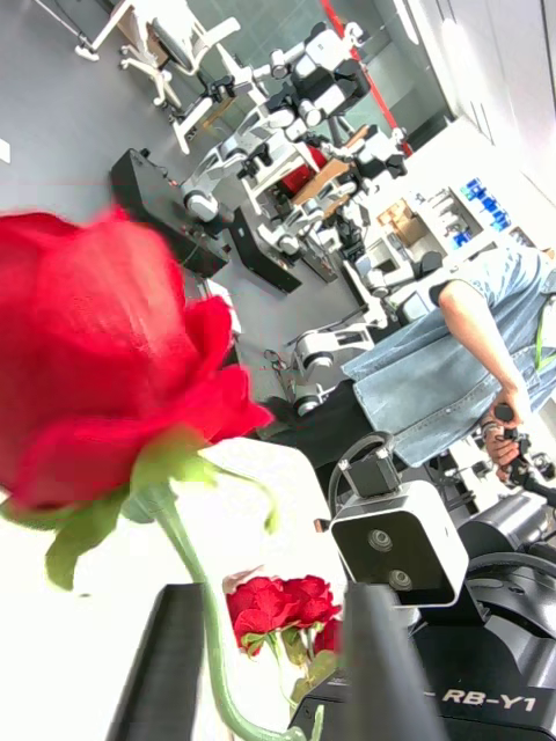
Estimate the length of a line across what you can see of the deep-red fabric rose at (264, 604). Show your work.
Real span ≈ 7.3 cm
Edges: (233, 623), (284, 593)
Apparent span = √((284 - 233)² + (623 - 593)²) = 59 px
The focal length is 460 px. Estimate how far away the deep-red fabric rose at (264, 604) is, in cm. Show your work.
Distance from the camera = focal length × real span / apparent span = 460 × 7.3 / 59 = 56.9 cm
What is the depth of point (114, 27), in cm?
421.7
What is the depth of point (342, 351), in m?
2.064
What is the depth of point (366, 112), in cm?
586.6
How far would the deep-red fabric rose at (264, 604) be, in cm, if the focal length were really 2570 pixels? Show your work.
Distance from the camera = focal length × real span / apparent span = 2570 × 7.3 / 59 = 318.0 cm
